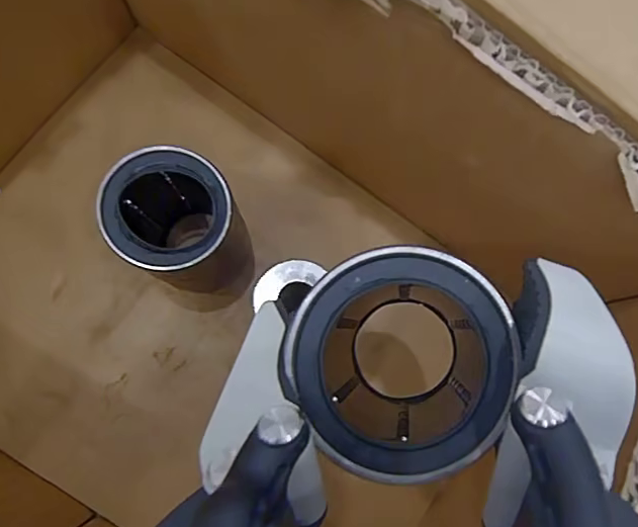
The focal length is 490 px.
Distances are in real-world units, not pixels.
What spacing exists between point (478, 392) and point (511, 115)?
0.324 feet

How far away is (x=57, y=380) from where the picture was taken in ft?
0.849

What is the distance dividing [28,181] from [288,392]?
240 millimetres

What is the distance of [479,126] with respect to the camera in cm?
16.5

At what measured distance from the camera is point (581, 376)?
77 mm

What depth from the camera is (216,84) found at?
0.293 meters

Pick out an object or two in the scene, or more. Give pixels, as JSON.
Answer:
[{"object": "metal sleeve", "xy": [399, 385]}]

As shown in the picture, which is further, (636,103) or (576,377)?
(636,103)

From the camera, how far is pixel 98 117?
0.287 meters

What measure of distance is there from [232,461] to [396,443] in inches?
1.24

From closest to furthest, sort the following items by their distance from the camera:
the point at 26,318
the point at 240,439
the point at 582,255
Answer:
the point at 240,439 → the point at 582,255 → the point at 26,318

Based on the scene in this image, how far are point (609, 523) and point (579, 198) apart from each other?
126 millimetres

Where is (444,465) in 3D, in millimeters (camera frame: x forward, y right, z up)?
(89, 23, -40)

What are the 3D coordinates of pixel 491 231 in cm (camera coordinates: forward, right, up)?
(22.4, 8.0, 1.6)

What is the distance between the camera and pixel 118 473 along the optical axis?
0.820 feet

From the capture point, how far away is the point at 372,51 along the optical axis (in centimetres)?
17.1

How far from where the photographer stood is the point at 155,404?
257mm

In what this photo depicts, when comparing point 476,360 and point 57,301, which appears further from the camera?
point 57,301
